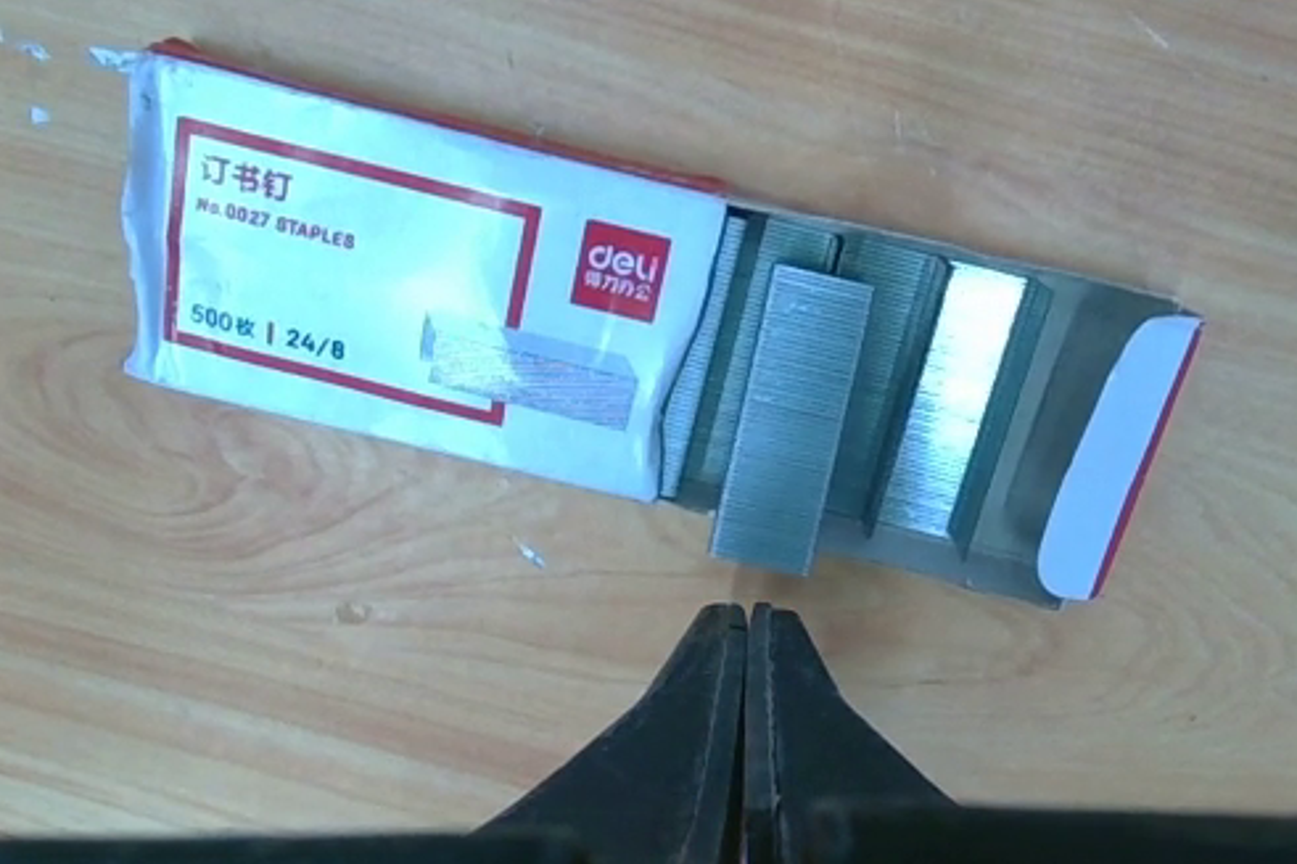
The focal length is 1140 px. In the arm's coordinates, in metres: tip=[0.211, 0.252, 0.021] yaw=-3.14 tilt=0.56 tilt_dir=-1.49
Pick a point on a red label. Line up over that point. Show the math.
Red label: at (627, 257)
Spot straight below the gripper: (705, 612)
Gap right in the image ≈ -0.007 m
Gap up in the image ≈ 0.050 m
Image right, in the arm's axes = (cos(yaw), sin(yaw)) = (cos(-3.14), sin(-3.14)) = (-1.000, -0.002)
Image up, in the arm's axes = (-sin(yaw), cos(yaw)) = (0.002, -1.000)
Move = gap right × image right + gap up × image up = -0.007 × (-1.000, -0.002) + 0.050 × (0.002, -1.000) = (0.007, -0.050) m
New position = tip + move = (0.211, 0.252) + (0.007, -0.050) = (0.218, 0.202) m
Length of the move = √(0.007² + (-0.050)²) = 0.050 m
Lined up already (within 0.02 m)? 0.050 ≥ 0.02, so no
